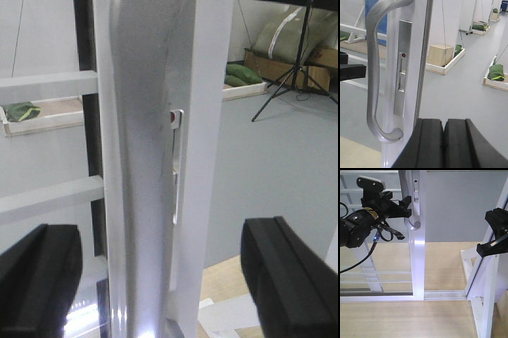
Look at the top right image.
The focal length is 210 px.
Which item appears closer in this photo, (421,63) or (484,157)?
(484,157)

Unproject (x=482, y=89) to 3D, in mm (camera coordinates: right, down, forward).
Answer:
(678, 64, 2413)

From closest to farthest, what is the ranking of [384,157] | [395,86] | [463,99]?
[395,86] → [384,157] → [463,99]

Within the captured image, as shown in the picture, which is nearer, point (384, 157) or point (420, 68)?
point (420, 68)

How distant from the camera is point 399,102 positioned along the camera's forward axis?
1.552 ft

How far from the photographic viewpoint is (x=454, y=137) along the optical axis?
0.315ft

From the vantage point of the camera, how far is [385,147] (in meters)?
0.551

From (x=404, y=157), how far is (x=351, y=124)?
20.83 inches

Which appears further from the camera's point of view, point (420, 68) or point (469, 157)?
point (420, 68)

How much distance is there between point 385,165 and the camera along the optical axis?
584mm

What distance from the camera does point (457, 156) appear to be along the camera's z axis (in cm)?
8.5

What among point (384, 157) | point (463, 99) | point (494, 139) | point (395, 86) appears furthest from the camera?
point (463, 99)

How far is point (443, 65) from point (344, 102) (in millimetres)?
2311

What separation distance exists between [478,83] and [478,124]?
2.702 feet

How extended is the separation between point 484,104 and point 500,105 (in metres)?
0.180

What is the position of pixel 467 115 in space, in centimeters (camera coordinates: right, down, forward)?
(39.7, 29.7, 194.1)

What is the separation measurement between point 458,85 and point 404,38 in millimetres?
2070

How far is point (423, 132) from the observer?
9.9cm

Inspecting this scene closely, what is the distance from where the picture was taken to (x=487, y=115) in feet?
6.410

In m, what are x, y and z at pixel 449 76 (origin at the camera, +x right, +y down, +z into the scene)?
(0.316, -0.087, 2.616)

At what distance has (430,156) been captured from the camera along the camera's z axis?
83 millimetres

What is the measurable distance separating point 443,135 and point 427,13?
0.344 m

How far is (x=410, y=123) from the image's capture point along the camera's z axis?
48.5 centimetres
